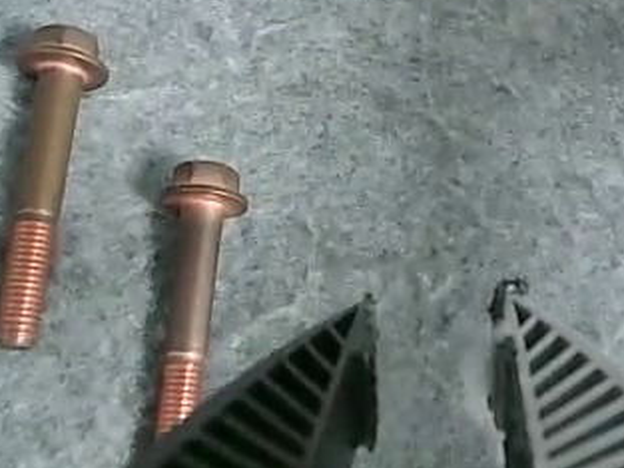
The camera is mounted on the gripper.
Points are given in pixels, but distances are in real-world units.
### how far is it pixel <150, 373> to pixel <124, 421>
1.2cm

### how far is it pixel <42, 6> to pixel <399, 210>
10.6cm

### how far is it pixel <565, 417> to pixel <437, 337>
13.9cm

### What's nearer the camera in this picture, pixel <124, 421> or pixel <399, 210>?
pixel <124, 421>

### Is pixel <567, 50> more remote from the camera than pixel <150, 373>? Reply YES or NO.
YES

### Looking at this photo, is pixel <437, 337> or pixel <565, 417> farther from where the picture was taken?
pixel <437, 337>

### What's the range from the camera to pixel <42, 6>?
23.8cm

